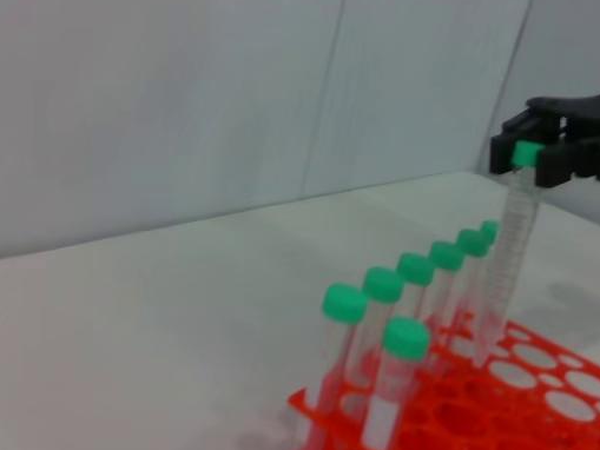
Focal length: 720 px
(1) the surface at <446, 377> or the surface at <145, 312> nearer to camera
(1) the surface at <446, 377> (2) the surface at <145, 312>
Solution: 1
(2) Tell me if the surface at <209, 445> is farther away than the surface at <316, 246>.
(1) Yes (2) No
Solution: 2
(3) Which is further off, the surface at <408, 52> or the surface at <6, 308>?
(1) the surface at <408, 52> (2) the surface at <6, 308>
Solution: 1
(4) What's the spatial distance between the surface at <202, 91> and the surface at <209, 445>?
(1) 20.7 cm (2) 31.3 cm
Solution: 2
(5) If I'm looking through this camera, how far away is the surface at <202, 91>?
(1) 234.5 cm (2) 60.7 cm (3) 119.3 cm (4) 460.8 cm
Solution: 2
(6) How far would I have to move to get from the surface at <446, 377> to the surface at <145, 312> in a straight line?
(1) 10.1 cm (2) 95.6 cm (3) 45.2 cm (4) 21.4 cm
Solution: 4
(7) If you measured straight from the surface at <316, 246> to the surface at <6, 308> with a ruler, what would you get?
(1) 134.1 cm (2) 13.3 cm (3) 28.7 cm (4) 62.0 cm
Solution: 3
